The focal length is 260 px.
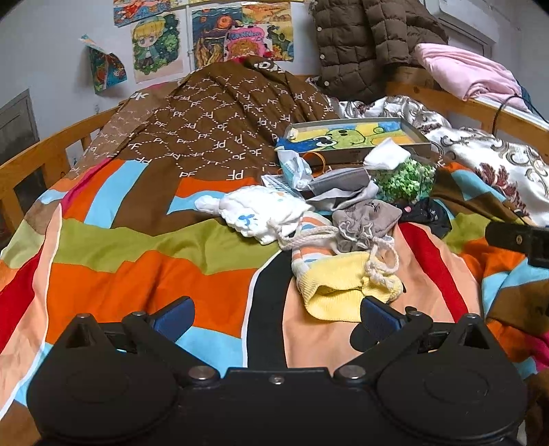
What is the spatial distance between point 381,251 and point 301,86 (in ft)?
2.491

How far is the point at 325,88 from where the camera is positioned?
1.028 m

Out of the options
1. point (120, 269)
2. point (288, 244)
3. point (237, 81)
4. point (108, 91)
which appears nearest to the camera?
point (120, 269)

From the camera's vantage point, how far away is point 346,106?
93.0 centimetres

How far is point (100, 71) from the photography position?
0.910 metres

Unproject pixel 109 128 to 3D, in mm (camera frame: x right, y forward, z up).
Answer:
(-545, 651, 354)

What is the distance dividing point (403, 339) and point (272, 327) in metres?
0.169

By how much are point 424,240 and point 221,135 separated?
579mm

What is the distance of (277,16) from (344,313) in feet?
4.851

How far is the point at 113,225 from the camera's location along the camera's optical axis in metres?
0.302

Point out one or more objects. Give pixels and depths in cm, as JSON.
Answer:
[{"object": "striped blanket", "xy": [137, 268], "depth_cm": 23.5}, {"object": "grey drawstring pouch", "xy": [367, 220], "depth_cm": 28.4}, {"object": "brown patterned quilt", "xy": [220, 113], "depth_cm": 71.9}, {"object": "white baby hat", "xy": [264, 213], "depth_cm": 34.1}]

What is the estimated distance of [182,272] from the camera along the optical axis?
10.39 inches

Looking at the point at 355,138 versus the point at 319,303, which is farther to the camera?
the point at 355,138

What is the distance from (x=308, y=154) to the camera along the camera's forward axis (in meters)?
0.533

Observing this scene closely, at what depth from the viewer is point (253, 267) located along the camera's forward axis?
0.974 feet

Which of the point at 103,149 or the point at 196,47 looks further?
the point at 196,47

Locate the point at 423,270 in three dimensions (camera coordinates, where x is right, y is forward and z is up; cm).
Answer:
(19.2, 29.8, -4.2)

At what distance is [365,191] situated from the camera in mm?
393
